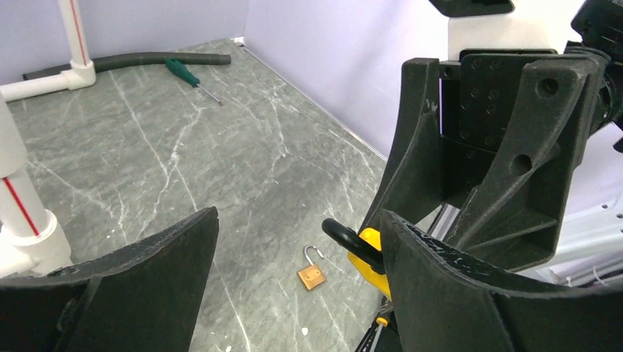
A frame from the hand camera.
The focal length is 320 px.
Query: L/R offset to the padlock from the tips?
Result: Right 0.008 m.
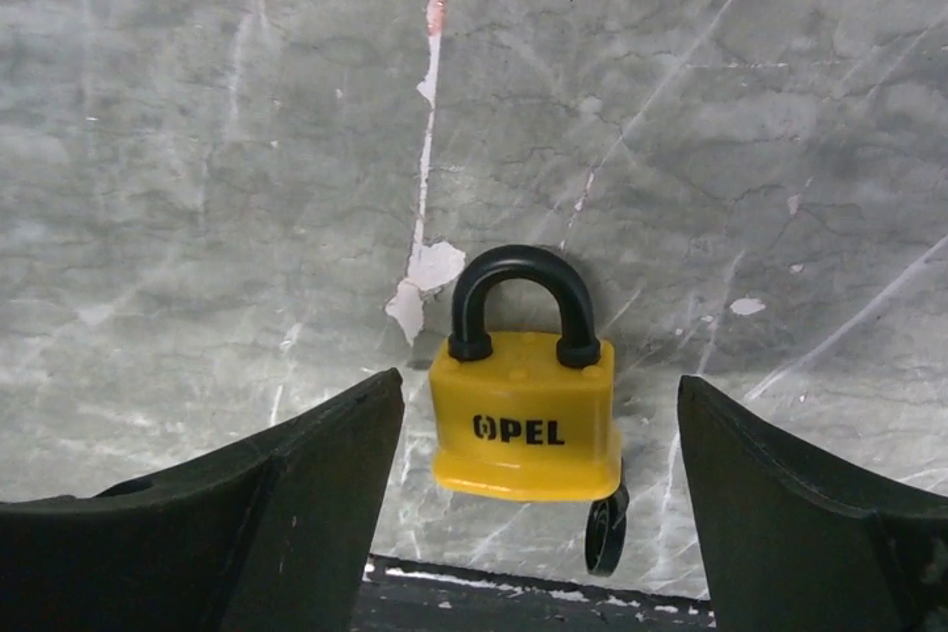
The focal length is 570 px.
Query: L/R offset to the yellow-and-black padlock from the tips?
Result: Left 0.003 m.
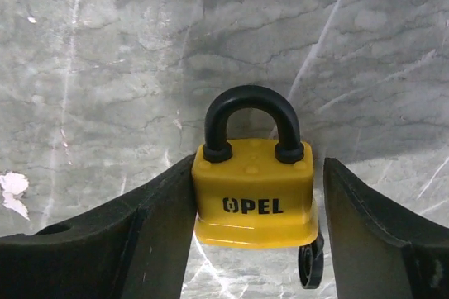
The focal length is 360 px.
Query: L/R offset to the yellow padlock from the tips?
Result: Left 0.002 m.
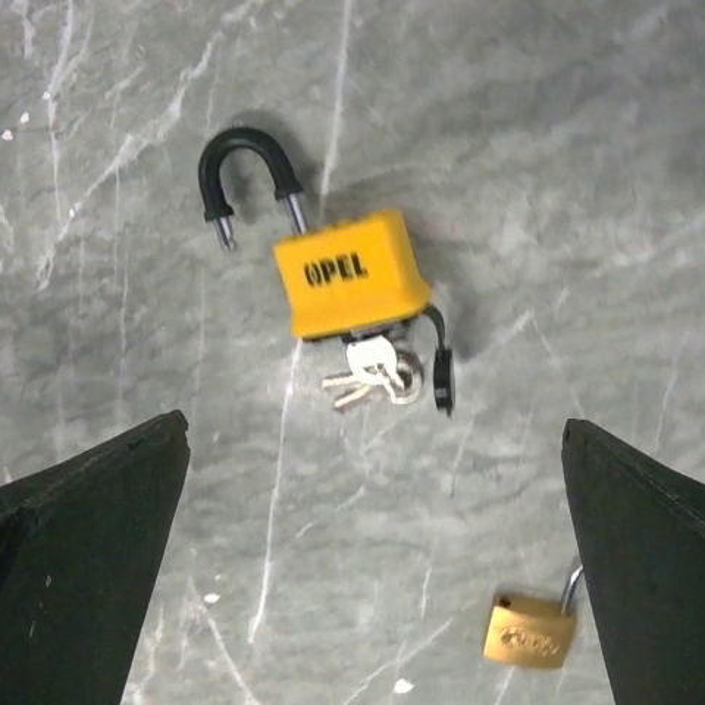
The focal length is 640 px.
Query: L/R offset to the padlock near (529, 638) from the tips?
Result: Right 0.065 m.
